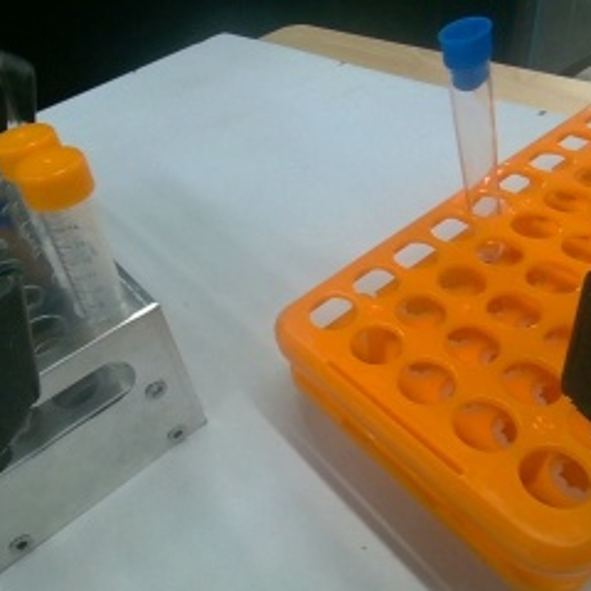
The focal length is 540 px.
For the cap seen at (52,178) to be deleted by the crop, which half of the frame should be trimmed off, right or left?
left

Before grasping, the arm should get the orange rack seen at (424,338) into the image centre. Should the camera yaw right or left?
right

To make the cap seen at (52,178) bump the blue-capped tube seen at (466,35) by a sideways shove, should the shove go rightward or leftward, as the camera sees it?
rightward

